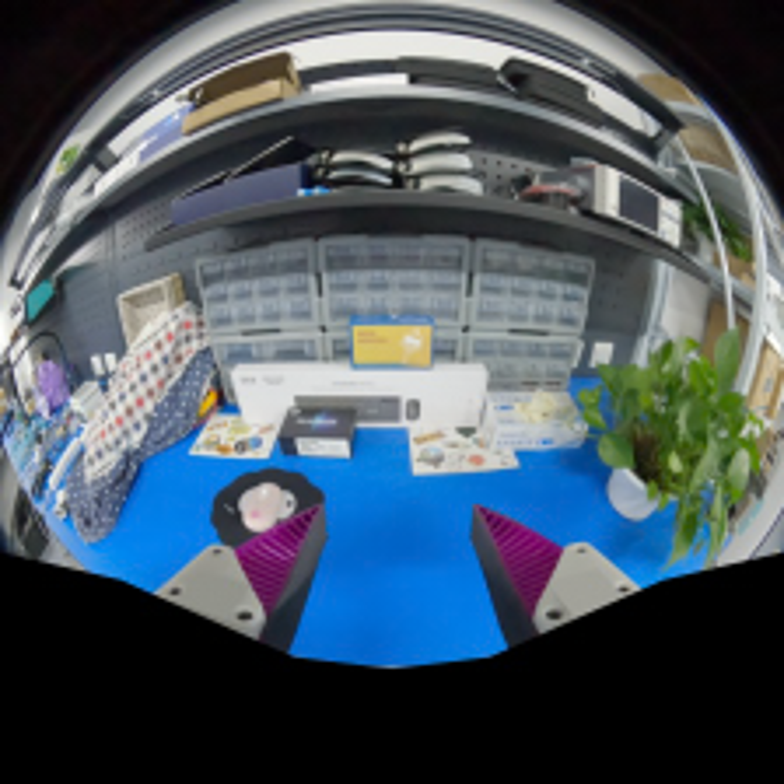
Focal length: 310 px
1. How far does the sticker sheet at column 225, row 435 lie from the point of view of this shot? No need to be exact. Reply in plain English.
About 632 mm from the camera.
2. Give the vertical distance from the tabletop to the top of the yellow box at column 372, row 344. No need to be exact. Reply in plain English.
Its top is 220 mm up.
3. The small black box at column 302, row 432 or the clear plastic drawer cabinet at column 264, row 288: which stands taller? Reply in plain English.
It's the clear plastic drawer cabinet.
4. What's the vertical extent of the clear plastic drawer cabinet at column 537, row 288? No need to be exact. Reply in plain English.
It stands 374 mm high.
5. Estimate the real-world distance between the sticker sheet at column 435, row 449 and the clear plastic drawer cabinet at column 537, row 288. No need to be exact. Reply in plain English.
It comes to 393 mm.
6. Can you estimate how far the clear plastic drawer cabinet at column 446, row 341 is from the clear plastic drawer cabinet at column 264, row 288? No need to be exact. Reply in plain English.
Best guess: 394 mm.
